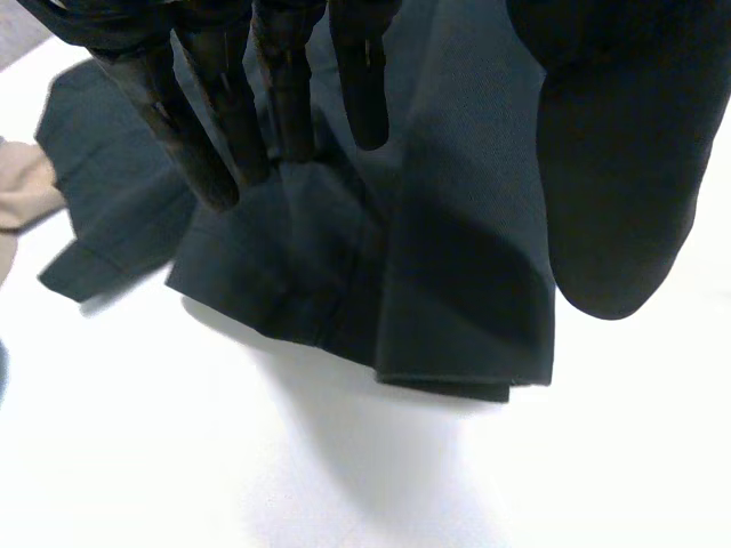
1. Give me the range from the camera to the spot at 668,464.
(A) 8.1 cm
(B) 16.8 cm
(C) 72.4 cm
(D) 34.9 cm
B
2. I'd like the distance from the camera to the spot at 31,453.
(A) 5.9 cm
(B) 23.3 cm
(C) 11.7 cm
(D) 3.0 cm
B
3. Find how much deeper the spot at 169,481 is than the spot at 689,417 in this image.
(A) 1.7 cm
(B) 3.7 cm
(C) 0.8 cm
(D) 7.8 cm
B
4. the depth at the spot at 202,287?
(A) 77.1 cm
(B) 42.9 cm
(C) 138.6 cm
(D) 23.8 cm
D
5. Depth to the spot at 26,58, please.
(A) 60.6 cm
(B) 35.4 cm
A
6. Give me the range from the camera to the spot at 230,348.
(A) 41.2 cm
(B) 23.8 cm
B
